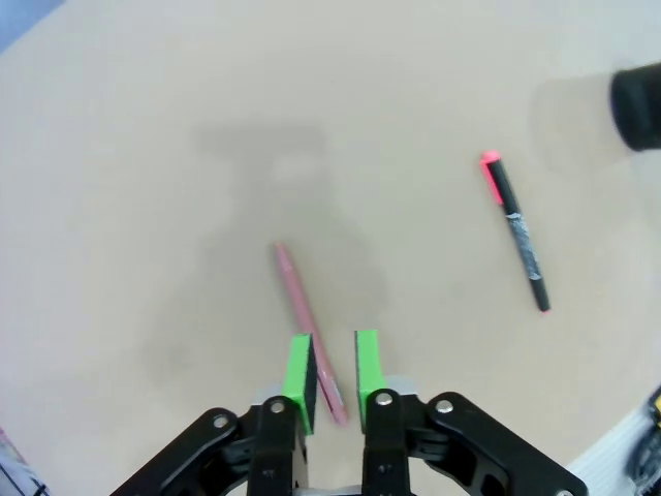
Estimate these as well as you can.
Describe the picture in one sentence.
A black robot gripper with green fingertips hovers over a pale surface with a pink pen between its fingers, a black and pink marker to the right, and a dark cylindrical object at the right edge.
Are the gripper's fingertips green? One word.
Yes
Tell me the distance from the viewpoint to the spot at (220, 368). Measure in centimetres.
24.8 cm
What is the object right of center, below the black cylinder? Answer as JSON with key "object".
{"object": "black and pink marker"}
